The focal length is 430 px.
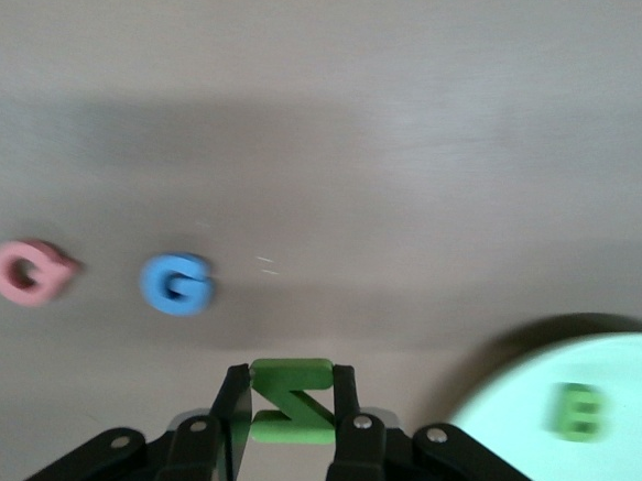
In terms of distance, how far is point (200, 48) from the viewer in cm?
19.0

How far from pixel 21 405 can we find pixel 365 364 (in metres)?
0.19

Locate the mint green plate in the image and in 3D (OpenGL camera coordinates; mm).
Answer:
[624, 385], at (163, -78, -229)

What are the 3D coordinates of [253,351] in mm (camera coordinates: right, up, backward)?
(-36, -59, -229)

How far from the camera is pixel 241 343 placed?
8.95 inches

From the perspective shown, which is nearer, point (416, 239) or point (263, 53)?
point (263, 53)

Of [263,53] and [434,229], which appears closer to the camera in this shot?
[263,53]

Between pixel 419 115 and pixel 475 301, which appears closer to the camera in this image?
pixel 419 115

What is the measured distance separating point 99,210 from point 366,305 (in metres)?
0.14

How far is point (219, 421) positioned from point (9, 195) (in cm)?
16.8

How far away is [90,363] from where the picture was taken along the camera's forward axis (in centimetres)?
22.9

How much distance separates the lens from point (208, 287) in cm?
21.5

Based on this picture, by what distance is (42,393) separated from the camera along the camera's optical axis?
233 mm

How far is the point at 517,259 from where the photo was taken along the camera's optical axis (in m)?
0.22

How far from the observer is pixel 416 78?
195 mm

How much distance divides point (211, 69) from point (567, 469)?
0.936ft

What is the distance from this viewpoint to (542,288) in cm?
22.1

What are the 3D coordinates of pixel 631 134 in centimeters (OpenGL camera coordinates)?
(14.9, 5.1, -20.3)
